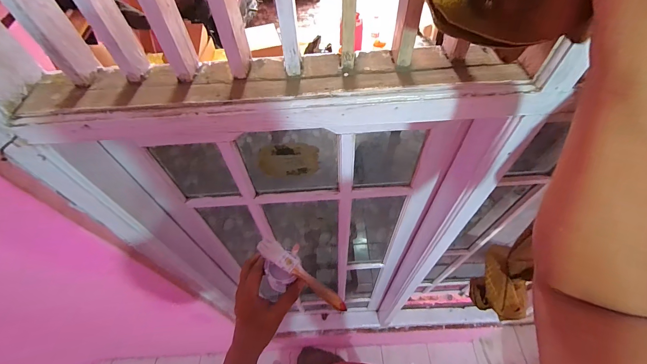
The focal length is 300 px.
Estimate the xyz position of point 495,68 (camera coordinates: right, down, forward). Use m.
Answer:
(0.198, -0.131, 0.345)

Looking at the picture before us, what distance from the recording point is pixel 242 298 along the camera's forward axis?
0.459 m

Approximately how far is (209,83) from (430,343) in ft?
7.377

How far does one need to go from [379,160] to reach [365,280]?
1680mm

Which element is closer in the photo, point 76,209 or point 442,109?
point 442,109

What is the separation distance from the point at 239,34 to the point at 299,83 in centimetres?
8.6

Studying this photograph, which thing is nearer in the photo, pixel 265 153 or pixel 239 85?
pixel 239 85

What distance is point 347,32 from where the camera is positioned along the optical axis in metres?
0.329

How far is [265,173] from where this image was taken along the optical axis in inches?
23.53

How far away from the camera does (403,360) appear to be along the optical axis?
2023mm

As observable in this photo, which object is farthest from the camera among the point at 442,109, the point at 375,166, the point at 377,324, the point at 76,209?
the point at 377,324

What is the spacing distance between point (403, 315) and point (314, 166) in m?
1.324

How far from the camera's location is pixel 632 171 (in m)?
0.197

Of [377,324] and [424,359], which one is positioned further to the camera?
[424,359]

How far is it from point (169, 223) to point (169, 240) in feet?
0.150

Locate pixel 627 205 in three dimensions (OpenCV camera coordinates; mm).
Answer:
(213, 17, 210)

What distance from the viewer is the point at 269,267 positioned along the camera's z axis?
46.1cm

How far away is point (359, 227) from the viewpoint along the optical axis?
2.407m

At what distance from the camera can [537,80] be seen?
33.3 centimetres

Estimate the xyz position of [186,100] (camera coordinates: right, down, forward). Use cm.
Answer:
(-16.2, -9.6, 35.3)

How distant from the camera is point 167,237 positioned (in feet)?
2.329

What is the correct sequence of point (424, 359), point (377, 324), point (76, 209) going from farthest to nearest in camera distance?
point (424, 359) > point (377, 324) > point (76, 209)

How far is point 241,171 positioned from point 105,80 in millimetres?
252
